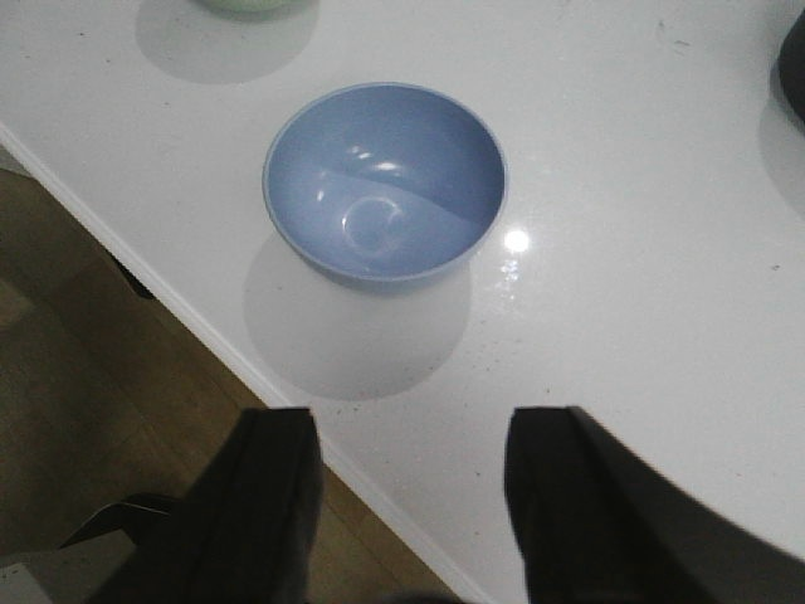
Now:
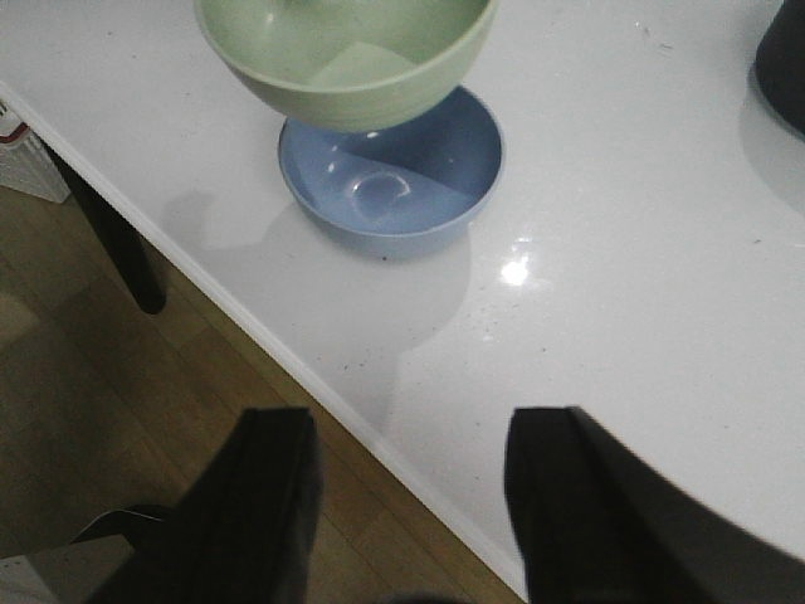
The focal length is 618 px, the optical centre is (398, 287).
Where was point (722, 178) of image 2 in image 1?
[740, 194]
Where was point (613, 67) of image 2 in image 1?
[624, 68]
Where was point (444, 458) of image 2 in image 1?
[443, 513]
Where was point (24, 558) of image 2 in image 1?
[22, 565]
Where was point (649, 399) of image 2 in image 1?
[660, 445]
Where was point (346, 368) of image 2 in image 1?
[339, 413]
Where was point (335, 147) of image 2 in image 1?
[324, 172]
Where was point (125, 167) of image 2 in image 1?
[102, 188]
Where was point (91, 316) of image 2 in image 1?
[86, 302]
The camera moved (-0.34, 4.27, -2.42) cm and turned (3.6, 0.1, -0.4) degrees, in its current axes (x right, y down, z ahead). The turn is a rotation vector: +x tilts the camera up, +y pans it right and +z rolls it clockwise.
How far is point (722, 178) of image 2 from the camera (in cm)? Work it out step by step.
In image 1: (740, 194)
Lens distortion: small
With the camera's turn undone = (740, 194) rotated by (-3.6, -0.1, 0.4) degrees = (737, 236)
Disparity in y = 236 − 178 = 58 px
Pixels from centre = 236 − 287 = -51 px
Depth = (focal length × move down − pixels from centre × move ahead) ÷ disparity = (618 × 4.27 − (-51) × (-2.42)) ÷ 58 = (2638.86 − 123.42) ÷ 58 = 2515.44 ÷ 58 = 43.4 cm
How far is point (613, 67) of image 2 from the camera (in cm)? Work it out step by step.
In image 1: (624, 68)
Lens distortion: small
With the camera's turn undone = (624, 68) rotated by (-3.6, -0.1, 0.4) degrees = (620, 112)
Disparity in y = 112 − 67 = 45 px
Pixels from centre = 112 − 287 = -175 px
Depth = (focal length × move down − pixels from centre × move ahead) ÷ disparity = (618 × 4.27 − (-175) × (-2.42)) ÷ 45 = (2638.86 − 423.5) ÷ 45 = 2215.36 ÷ 45 = 49.2 cm
